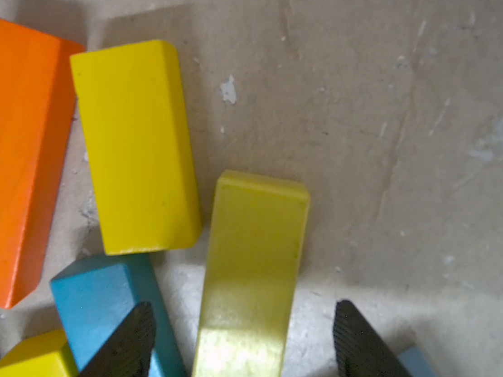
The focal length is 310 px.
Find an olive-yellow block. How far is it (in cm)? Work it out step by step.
Location: (255, 242)
Endpoints: (202, 293), (291, 305)
Size in the image = √((291 − 202)² + (305 − 293)²) = 90 px
Actual size ≈ 2.9 cm
Distance = focal length × actual size / size in the image = 310 × 2.9 / 90 = 10.0 cm
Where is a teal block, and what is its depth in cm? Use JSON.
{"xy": [99, 298], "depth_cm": 10.1}
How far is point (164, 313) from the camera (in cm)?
11.4
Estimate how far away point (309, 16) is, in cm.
9.9
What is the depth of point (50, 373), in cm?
10.7
